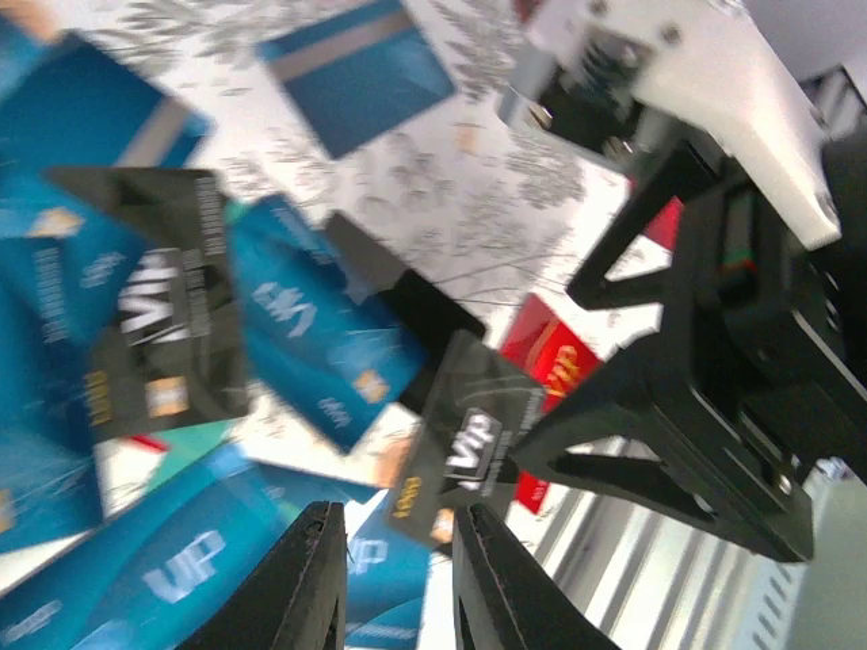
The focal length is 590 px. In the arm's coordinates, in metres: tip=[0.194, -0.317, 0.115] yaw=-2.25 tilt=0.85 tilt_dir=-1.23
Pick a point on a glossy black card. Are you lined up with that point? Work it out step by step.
Glossy black card: at (167, 378)
Going straight down, the gripper lands at: (230, 507)
Gap right in the picture ~ -0.023 m
Gap up in the picture ~ 0.039 m
Picture right, in the arm's axes = (cos(yaw), sin(yaw)) = (cos(-2.25), sin(-2.25)) = (-0.628, -0.778)
Picture up, in the arm's axes = (-sin(yaw), cos(yaw)) = (0.778, -0.628)
Move = gap right * picture right + gap up * picture up = -0.023 * (-0.628, -0.778) + 0.039 * (0.778, -0.628) = (0.045, -0.007) m
New position = tip + move = (0.194, -0.317) + (0.045, -0.007) = (0.239, -0.324) m
Distance to move = sqrt(0.045**2 + (-0.007)**2) = 0.046 m
Lined up (within 0.02 m)? 0.046 >= 0.02, so no
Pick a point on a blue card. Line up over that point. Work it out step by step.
Blue card: at (354, 67)
Going straight down, the gripper lands at: (230, 507)
Gap right in the picture ~ 0.040 m
Gap up in the picture ~ 0.178 m
Picture right, in the arm's axes = (cos(yaw), sin(yaw)) = (cos(-2.25), sin(-2.25)) = (-0.628, -0.778)
Picture up, in the arm's axes = (-sin(yaw), cos(yaw)) = (0.778, -0.628)
Move = gap right * picture right + gap up * picture up = 0.040 * (-0.628, -0.778) + 0.178 * (0.778, -0.628) = (0.113, -0.143) m
New position = tip + move = (0.194, -0.317) + (0.113, -0.143) = (0.307, -0.460) m
Distance to move = sqrt(0.113**2 + (-0.143)**2) = 0.182 m
Already lined up (within 0.02 m)? 0.182 >= 0.02, so no
